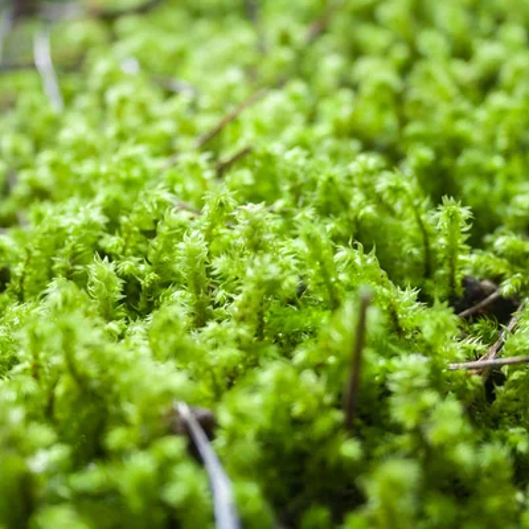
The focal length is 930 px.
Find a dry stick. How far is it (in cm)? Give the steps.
Location: (356, 360)
Edge pixels: (347, 429), (366, 288)
Apparent size = √((366 − 347)² + (429 − 288)²) = 142 px
True size ≈ 2.8 cm
Depth = focal length × true size / apparent size = 930 × 2.8 / 142 = 18.3 cm
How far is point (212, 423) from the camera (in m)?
0.185
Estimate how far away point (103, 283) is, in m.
0.219
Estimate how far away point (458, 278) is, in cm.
23.5
